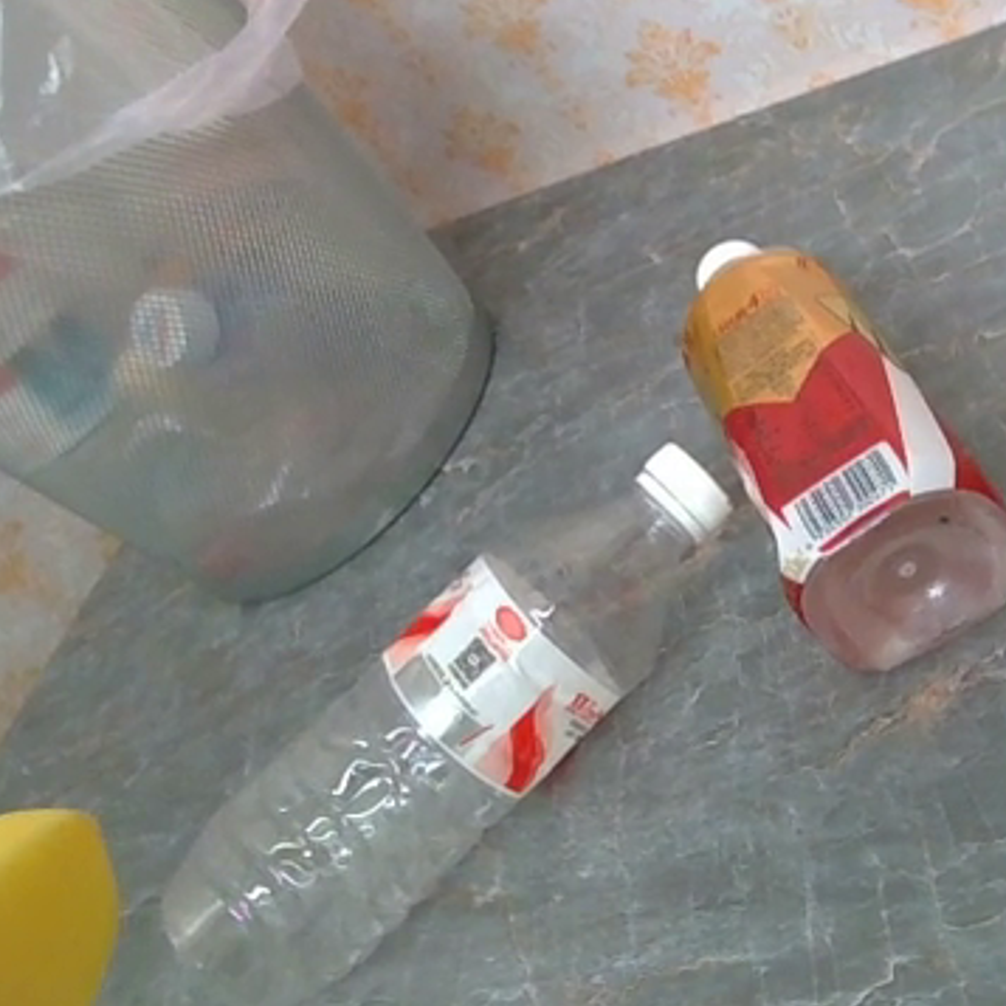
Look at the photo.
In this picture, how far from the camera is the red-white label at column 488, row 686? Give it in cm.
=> 33.8cm.
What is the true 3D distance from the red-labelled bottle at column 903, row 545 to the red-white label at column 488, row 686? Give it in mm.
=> 134mm.
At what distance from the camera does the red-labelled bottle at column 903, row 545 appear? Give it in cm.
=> 29.2cm.
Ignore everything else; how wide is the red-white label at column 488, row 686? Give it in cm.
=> 6.4cm.
